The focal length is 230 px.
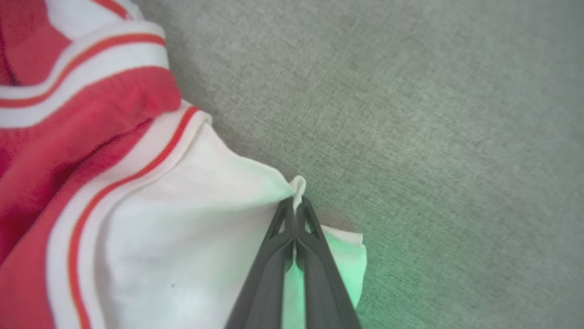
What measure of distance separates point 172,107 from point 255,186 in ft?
0.136

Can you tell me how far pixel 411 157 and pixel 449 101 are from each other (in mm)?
32

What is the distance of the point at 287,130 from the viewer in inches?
3.79

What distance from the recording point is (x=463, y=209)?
0.102 meters

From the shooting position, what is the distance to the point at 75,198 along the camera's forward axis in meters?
0.073

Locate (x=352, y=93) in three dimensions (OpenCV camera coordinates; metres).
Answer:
(0.027, -0.030, 0.099)

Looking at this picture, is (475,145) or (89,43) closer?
(89,43)

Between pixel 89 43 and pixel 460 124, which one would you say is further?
pixel 460 124

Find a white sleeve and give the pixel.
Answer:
[191,237]

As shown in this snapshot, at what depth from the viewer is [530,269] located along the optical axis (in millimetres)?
106

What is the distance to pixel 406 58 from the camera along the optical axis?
0.333 feet

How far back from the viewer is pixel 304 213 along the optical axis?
87 mm

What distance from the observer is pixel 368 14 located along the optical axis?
0.332ft

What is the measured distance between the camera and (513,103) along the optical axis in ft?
0.348

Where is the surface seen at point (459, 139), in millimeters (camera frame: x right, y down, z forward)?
(77, -11, 102)

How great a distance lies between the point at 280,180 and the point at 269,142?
0.018 m

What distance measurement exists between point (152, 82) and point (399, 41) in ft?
0.339
